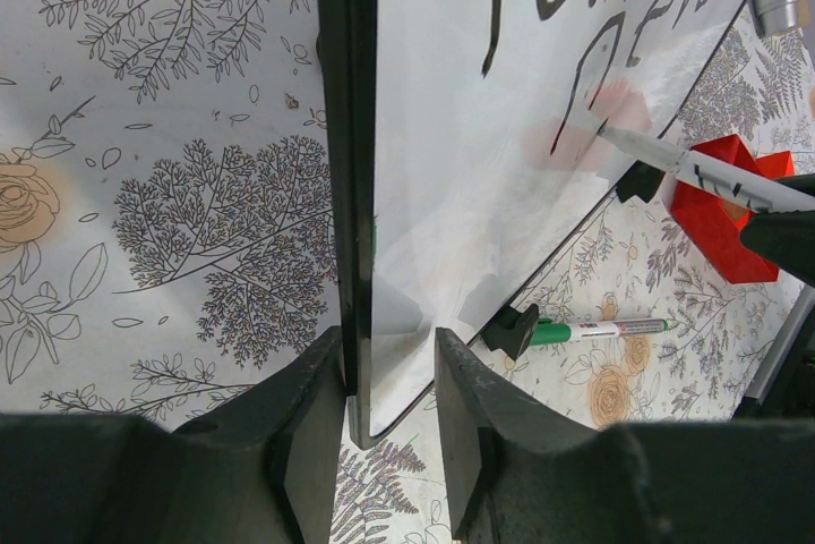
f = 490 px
(1) Turn the image a quarter turn anticlockwise: which of the marker at x=552, y=333 or the red block at x=713, y=220 is then nearer the left-hand edge?
Solution: the red block
(2) If a person looks straight into the lens, is the red block at x=713, y=220 on their right side relative to the marker at x=552, y=333?
Solution: no
(3) A mislabeled point sits on the red block at x=713, y=220 although it was supposed to mark the marker at x=552, y=333. Is the mistake an offset to the right or left?
Solution: right
